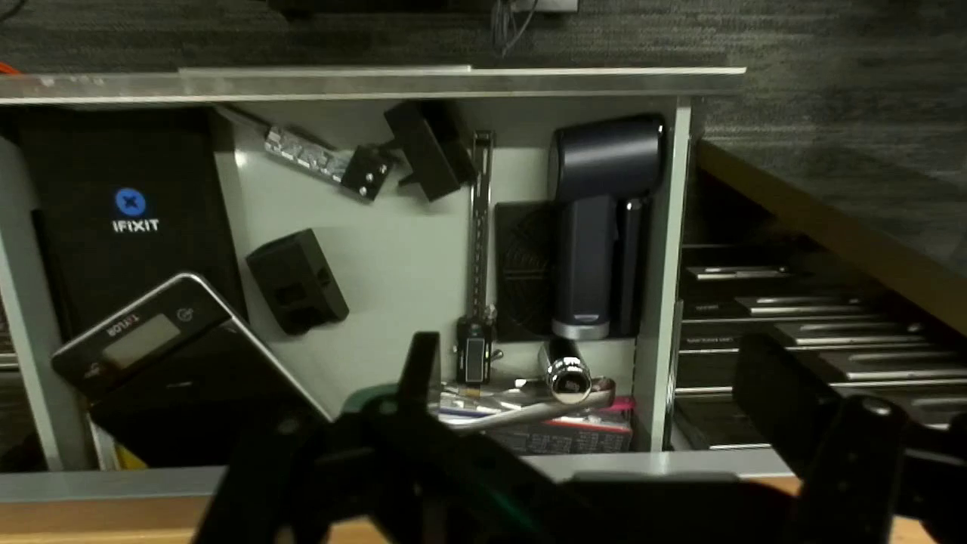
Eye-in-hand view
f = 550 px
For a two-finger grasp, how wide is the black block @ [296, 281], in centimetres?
A gripper closing on the black block @ [296, 281] needs an opening of about 5.5cm.
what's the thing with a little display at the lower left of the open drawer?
a taylor digital scale
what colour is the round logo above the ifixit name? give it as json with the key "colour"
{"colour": "blue"}
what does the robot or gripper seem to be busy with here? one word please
tidying
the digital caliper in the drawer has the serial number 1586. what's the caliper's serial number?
it's 1586
